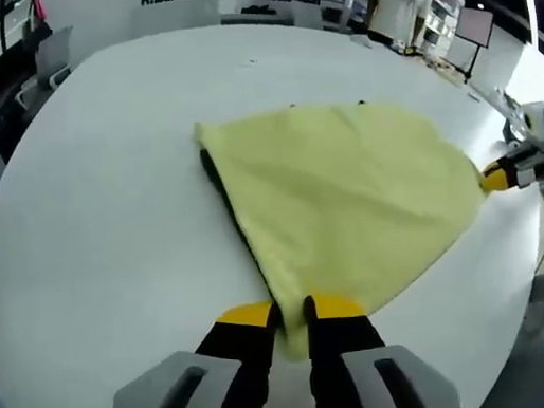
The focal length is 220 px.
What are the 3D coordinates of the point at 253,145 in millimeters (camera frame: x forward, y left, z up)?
(194, 17, 52)

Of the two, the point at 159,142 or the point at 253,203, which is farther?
the point at 159,142

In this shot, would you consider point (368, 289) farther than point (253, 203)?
No

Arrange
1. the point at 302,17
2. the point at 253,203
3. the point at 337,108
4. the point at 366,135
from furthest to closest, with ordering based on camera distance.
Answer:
the point at 302,17 > the point at 337,108 > the point at 366,135 > the point at 253,203

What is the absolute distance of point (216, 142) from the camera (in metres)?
0.197

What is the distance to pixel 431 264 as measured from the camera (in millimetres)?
146

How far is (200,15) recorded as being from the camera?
0.729 metres

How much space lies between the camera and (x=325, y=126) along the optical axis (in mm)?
228

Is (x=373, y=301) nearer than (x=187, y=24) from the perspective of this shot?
Yes

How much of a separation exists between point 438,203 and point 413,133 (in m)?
0.128

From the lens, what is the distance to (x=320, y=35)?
0.717 meters

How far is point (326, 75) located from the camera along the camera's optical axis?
36.1 cm

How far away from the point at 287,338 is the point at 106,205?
0.544 ft

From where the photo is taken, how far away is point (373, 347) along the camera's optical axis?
0.062 meters

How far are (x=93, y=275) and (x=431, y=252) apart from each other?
26.2cm

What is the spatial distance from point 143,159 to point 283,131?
0.452ft

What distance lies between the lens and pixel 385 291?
5.16 inches

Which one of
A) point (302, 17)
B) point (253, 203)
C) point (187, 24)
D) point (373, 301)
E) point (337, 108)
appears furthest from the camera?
point (302, 17)

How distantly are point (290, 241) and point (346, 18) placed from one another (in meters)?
2.725

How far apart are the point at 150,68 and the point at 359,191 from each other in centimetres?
43.2

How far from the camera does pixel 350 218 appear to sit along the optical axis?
0.520ft

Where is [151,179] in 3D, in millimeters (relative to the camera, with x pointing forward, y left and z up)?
(170, 101, 20)

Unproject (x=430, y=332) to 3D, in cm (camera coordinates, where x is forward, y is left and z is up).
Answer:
(11.2, -11.3, -9.5)
